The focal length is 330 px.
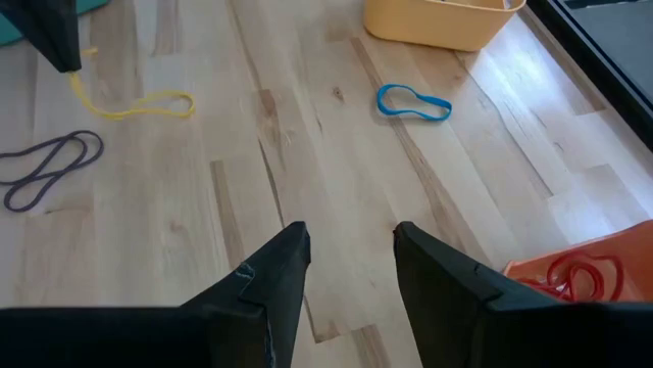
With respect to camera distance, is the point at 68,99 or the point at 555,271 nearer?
the point at 555,271

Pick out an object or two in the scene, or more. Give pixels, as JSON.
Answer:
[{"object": "blue rubber band", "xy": [413, 102]}]

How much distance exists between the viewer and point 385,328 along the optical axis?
22.7 cm

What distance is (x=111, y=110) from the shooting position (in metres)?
0.28

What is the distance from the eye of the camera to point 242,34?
0.34 meters

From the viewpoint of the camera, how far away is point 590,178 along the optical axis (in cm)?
29.8

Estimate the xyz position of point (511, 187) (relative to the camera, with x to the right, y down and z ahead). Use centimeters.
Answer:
(16.2, 0.5, 28.6)

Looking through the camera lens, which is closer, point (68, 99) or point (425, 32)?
point (68, 99)

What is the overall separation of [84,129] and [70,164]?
0.110 ft

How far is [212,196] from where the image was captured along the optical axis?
258mm

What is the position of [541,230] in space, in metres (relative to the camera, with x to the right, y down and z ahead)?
(0.178, 0.040, 0.271)

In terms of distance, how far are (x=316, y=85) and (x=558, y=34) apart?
29.5cm

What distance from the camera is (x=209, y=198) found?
10.13 inches

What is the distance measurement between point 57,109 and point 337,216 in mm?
254

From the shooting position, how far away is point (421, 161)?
0.953 feet

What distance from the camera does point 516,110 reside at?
1.072 ft

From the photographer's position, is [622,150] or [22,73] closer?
[22,73]

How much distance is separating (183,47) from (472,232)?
1.037 ft
